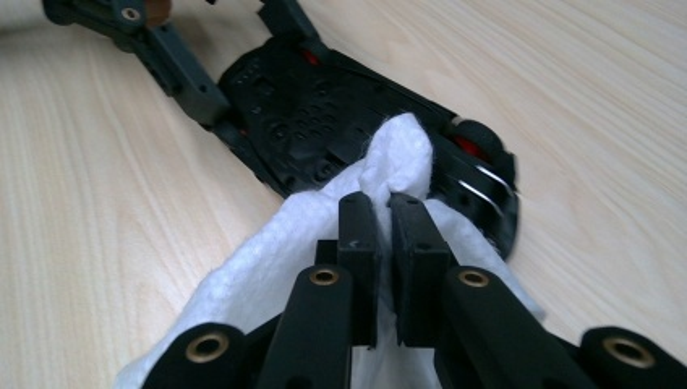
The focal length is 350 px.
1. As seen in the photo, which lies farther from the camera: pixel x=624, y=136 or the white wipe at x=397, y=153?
Pixel x=624, y=136.
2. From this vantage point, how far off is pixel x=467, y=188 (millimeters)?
About 101 mm.
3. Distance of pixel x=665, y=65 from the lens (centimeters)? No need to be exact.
About 20 cm.
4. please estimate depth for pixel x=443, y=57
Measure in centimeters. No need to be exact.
About 21 cm.
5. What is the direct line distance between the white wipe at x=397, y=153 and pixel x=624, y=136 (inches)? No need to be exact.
About 6 in.
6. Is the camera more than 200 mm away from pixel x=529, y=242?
No.
